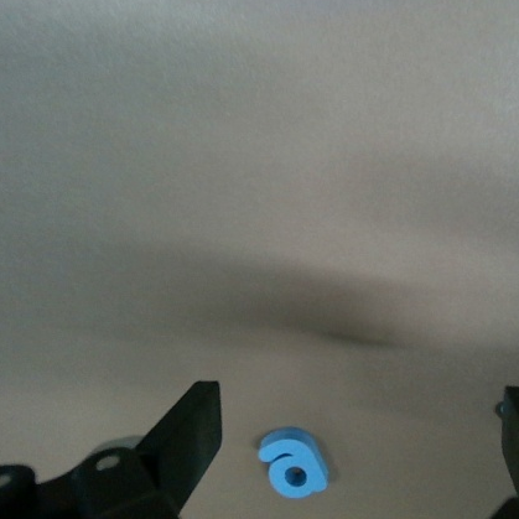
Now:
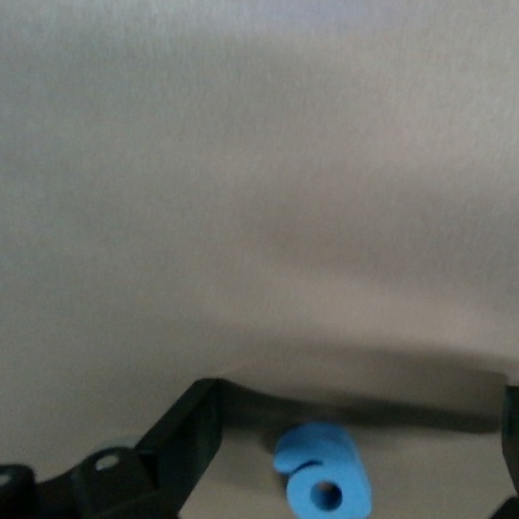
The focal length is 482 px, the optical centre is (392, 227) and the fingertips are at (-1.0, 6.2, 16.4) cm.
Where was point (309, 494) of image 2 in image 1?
[283, 475]
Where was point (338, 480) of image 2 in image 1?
[303, 466]
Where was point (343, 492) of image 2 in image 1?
[307, 473]
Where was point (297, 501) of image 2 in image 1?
[276, 479]
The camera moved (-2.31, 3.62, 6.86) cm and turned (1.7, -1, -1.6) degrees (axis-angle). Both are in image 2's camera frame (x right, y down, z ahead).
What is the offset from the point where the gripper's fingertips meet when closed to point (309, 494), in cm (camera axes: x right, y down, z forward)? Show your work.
Match in image 1: (283, 475)
Lens distortion: small
Corrected for the turn = (283, 475) rotated by (-1.7, 1, 1.6) degrees = (283, 489)
Parallax in x = 283 − 309 = -26 px
Pixels from centre = 283 − 392 = -109 px
Depth = (focal length × move right − pixels from centre × move ahead) ÷ parallax = (482 × (-2.31) − (-109) × 6.86) ÷ (-26) = (-1113.42 − (-747.74)) ÷ (-26) = -365.68 ÷ (-26) = 14.1 cm
Right of the camera = (x − centre x) × depth ÷ focal length = (309 − 392) × 14.1 ÷ 482 = -2.4 cm
Down from the camera = (y − centre y) × depth ÷ focal length = (494 − 227) × 14.1 ÷ 482 = 7.8 cm
Offset = (right, down, depth) − fingertips = (-2.4, 7.8, 14.1) − (-1.0, 6.2, 16.4) = (-1.4, 1.6, -2.3) cm
Would closing now pinch that exact spot? maybe
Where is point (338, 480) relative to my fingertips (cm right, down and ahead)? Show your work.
Match in image 1: (303, 466)
Lens distortion: small
Corrected for the turn = (303, 466) rotated by (-1.7, 1, 1.6) degrees = (303, 481)
Parallax in x = 303 − 338 = -35 px
Pixels from centre = 303 − 392 = -89 px
Depth = (focal length × move right − pixels from centre × move ahead) ÷ parallax = (482 × (-2.31) − (-89) × 6.86) ÷ (-35) = (-1113.42 − (-610.54)) ÷ (-35) = -502.88 ÷ (-35) = 14.4 cm
Right of the camera = (x − centre x) × depth ÷ focal length = (338 − 392) × 14.4 ÷ 482 = -1.6 cm
Down from the camera = (y − centre y) × depth ÷ focal length = (480 − 227) × 14.4 ÷ 482 = 7.6 cm
Offset = (right, down, depth) − fingertips = (-1.6, 7.6, 14.4) − (-1.0, 6.2, 16.4) = (-0.6, 1.4, -2.0) cm
Would closing now pinch that exact spot? maybe
